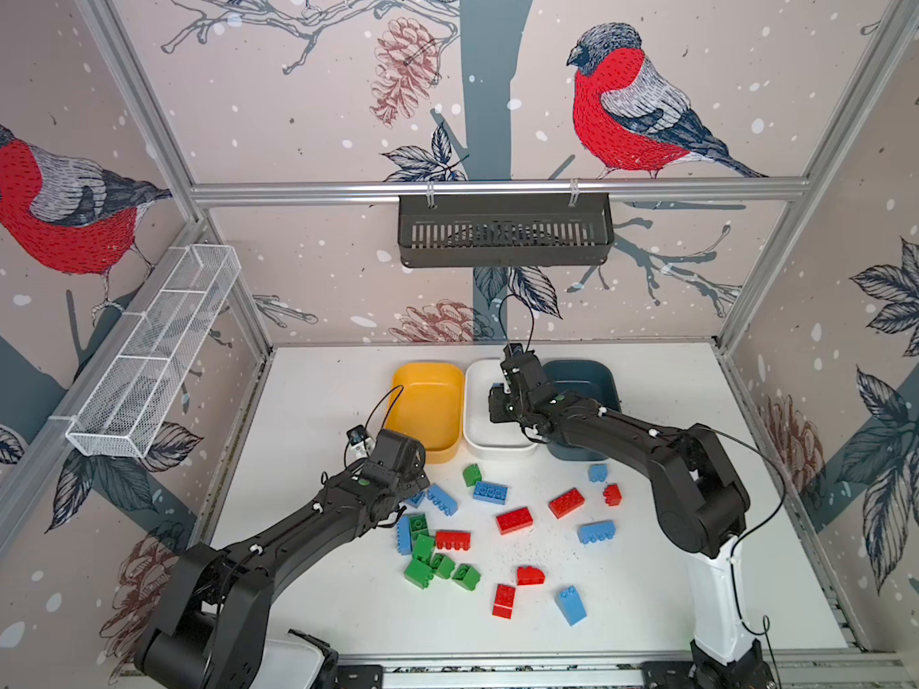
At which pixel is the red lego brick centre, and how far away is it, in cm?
(612, 492), 94.0 cm
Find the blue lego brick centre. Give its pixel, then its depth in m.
(484, 491), 0.949 m
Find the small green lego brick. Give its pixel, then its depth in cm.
(472, 474), 97.4 cm
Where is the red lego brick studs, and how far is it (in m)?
(444, 539), 0.884 m
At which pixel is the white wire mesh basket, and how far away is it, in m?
(129, 409), 0.718 m
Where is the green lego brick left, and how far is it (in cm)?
(420, 574), 85.0 cm
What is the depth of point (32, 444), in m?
0.618
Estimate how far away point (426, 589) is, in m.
0.848
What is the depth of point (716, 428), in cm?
108.5
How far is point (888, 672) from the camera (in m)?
0.772
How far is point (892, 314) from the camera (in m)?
0.756
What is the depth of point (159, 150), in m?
0.861
